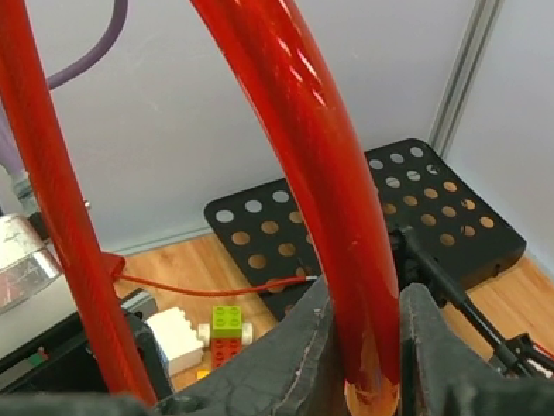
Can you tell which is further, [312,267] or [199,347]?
[312,267]

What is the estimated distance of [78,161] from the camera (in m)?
0.785

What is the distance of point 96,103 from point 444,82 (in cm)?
53.8

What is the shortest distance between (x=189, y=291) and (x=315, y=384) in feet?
2.239

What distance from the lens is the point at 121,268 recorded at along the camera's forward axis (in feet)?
2.637

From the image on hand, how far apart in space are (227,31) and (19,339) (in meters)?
0.168

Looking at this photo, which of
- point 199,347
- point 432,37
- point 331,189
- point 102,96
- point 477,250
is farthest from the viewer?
point 432,37

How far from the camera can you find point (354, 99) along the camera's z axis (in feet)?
2.998

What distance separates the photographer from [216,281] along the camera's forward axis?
809mm

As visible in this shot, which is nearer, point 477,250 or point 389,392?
point 389,392

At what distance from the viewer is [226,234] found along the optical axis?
0.805 meters

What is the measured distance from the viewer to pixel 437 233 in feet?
2.789

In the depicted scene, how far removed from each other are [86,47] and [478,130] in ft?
1.985

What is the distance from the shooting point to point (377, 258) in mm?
106

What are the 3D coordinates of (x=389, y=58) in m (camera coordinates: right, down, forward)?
(0.169, -0.222, 0.889)

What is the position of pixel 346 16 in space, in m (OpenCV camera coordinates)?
(0.094, -0.255, 0.805)

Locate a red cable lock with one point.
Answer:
(272, 93)

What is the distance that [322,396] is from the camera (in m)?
0.097
